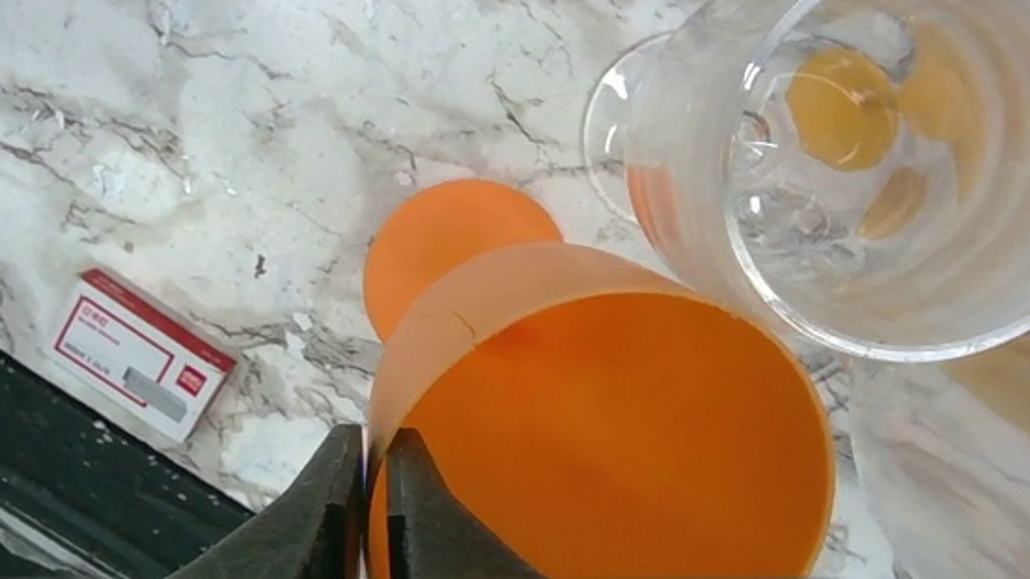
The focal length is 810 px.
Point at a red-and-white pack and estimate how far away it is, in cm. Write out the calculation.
Position in the image: (127, 346)
Opposite edges: (67, 305), (209, 401)
Apparent size = sqrt((209 - 67)^2 + (401 - 305)^2) = 171 px
True size ≈ 6.6 cm
Depth = focal length * true size / apparent size = 810 * 6.6 / 171 = 31.3 cm
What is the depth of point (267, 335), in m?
0.319
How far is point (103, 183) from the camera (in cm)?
31.1
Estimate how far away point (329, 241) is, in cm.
30.6
